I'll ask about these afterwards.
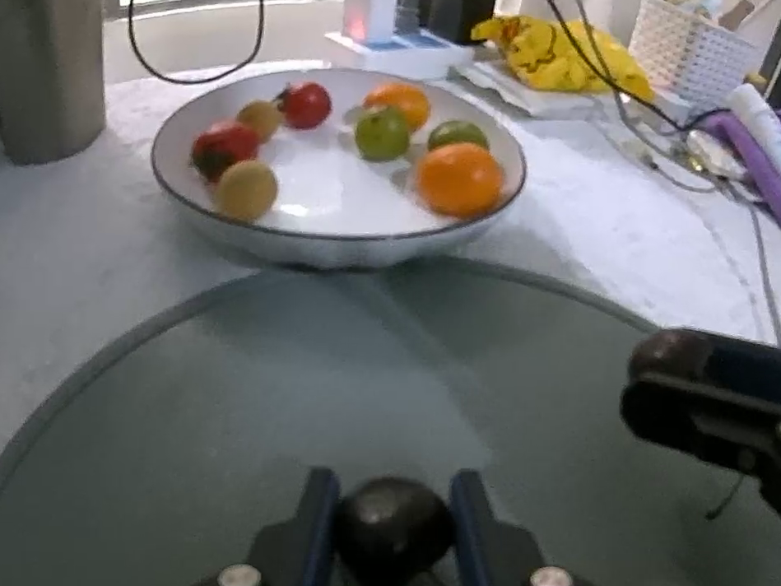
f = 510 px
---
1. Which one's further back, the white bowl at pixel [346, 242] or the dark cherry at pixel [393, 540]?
white bowl
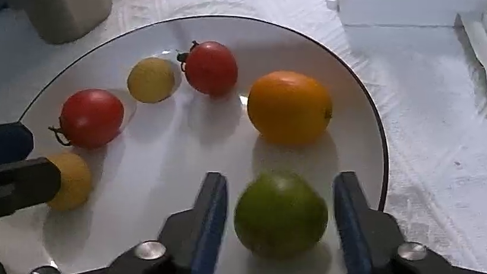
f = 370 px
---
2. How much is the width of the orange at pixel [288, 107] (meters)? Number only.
0.037
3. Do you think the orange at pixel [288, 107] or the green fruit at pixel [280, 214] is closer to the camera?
green fruit
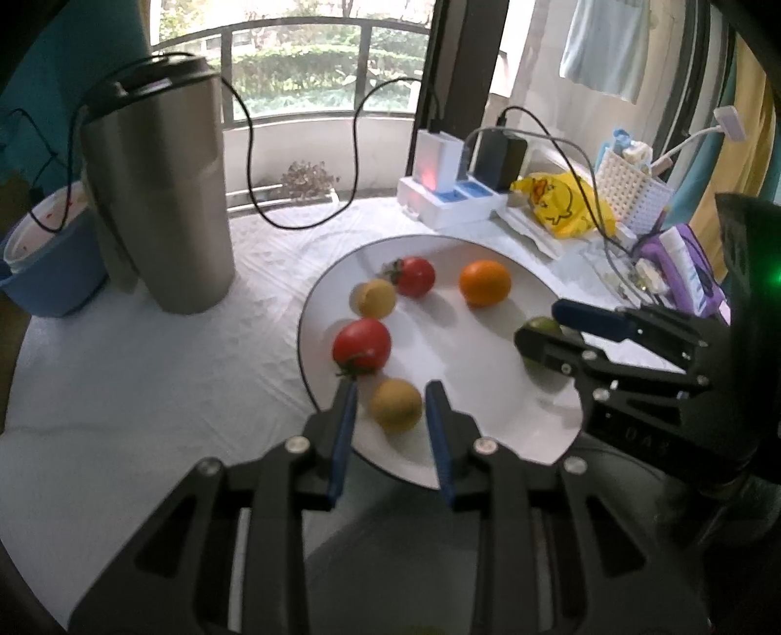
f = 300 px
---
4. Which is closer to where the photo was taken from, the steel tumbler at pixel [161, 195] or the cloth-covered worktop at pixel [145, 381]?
steel tumbler
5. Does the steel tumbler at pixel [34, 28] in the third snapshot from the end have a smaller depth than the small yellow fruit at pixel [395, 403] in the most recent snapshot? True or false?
false
